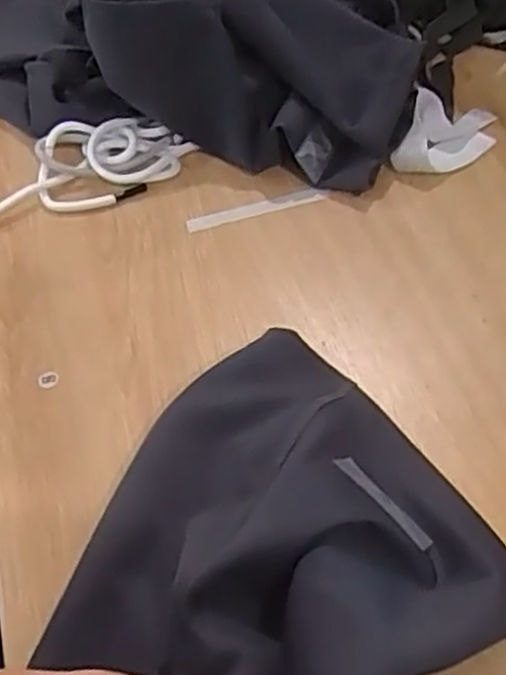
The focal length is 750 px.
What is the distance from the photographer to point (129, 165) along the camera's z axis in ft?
1.697

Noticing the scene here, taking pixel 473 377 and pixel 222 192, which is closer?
pixel 473 377

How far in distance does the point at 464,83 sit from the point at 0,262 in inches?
14.41

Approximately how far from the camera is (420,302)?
443 millimetres

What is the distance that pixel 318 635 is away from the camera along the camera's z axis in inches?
11.05

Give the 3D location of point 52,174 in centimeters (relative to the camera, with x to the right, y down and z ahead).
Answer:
(-13.9, -11.3, 51.6)

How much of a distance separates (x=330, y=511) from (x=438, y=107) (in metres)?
0.327

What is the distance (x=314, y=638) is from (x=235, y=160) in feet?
1.146

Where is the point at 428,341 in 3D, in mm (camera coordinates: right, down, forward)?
(100, 2, 427)

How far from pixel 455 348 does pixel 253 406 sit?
0.124 m

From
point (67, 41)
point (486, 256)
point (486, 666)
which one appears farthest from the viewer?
point (67, 41)

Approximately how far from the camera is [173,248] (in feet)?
1.582

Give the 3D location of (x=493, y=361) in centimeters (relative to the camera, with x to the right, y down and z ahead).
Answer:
(13.3, 1.3, 41.7)

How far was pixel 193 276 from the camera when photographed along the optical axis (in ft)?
1.522

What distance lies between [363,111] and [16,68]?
0.883ft

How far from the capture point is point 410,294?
44.7 centimetres

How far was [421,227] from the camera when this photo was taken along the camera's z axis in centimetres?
47.8

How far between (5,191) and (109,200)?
0.232ft

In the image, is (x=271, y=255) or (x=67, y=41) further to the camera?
(x=67, y=41)

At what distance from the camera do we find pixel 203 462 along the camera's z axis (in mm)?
370

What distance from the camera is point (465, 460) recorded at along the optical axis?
377 mm

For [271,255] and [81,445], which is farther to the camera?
[271,255]

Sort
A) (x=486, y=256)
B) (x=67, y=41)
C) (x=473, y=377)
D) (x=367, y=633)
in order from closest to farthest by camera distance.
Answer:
(x=367, y=633), (x=473, y=377), (x=486, y=256), (x=67, y=41)
